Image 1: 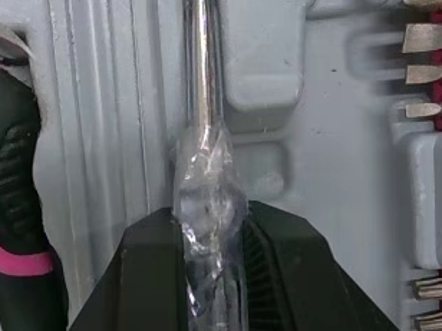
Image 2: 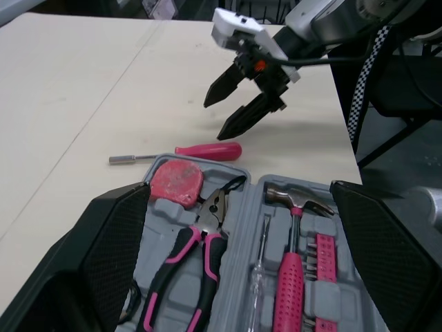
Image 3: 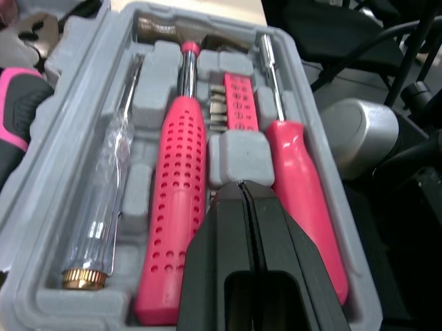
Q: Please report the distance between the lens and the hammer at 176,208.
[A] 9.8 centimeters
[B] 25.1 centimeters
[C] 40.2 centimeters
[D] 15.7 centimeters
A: A
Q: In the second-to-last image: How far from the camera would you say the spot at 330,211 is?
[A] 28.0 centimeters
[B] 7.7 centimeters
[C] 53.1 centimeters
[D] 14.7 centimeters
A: A
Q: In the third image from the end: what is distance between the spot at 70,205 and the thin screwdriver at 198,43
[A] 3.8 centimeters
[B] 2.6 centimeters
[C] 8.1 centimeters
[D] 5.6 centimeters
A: A
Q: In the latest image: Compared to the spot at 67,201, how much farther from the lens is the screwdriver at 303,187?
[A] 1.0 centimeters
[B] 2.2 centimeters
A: B
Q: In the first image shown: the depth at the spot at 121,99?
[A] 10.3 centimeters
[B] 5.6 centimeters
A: A
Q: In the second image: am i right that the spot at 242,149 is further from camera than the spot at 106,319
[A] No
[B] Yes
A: B
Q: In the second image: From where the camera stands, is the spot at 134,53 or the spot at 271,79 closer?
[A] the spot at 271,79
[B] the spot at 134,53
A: A
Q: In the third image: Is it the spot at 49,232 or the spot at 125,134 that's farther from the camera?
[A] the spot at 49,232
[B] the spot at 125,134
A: B
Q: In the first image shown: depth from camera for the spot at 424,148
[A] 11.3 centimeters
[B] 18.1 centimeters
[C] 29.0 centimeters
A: A
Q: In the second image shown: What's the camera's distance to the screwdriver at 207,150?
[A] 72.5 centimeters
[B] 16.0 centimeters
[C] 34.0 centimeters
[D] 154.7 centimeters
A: C
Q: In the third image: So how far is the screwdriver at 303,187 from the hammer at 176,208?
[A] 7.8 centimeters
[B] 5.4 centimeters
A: B
